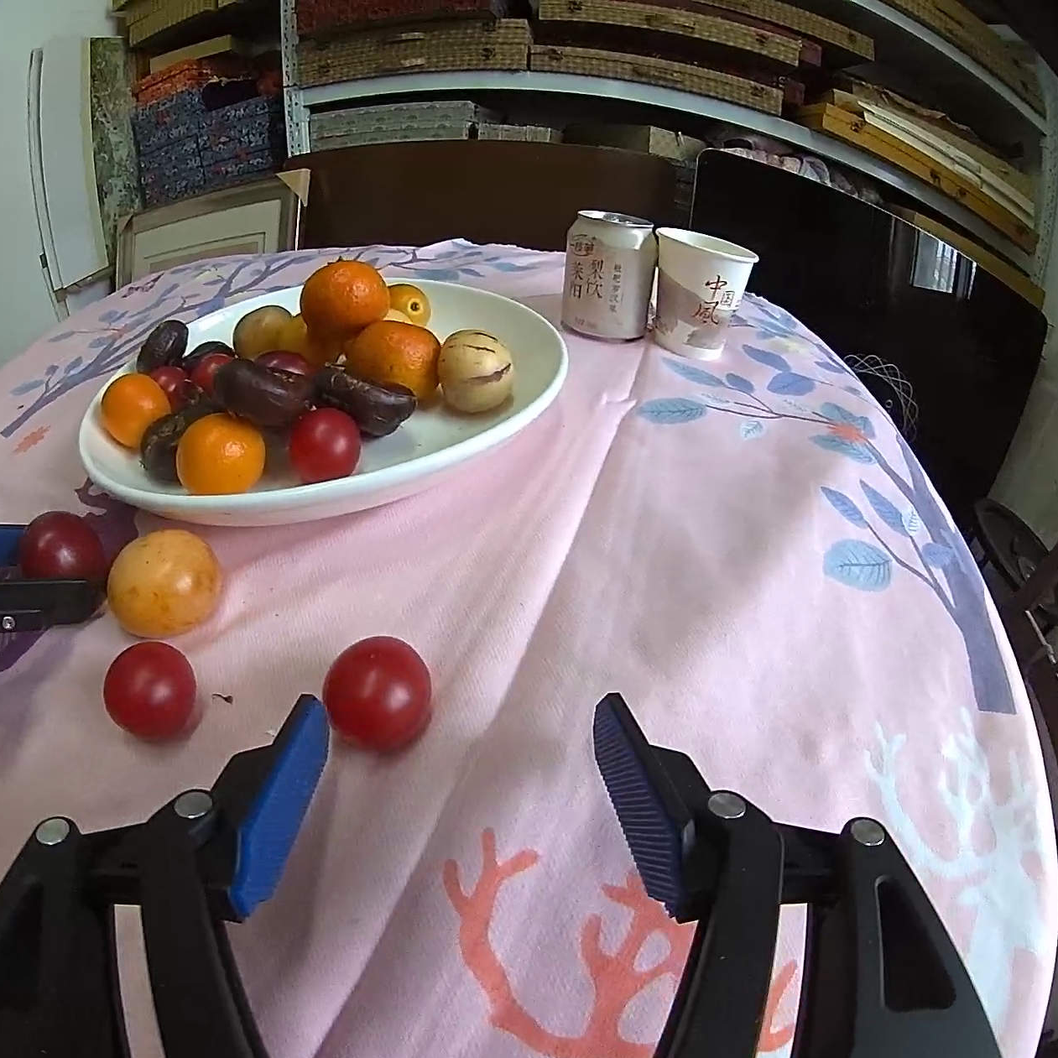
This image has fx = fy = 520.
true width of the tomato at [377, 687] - 2.9 cm.
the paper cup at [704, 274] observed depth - 26.5 cm.
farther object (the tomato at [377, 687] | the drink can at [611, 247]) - The drink can.
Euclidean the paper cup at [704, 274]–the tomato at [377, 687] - 31.3 cm.
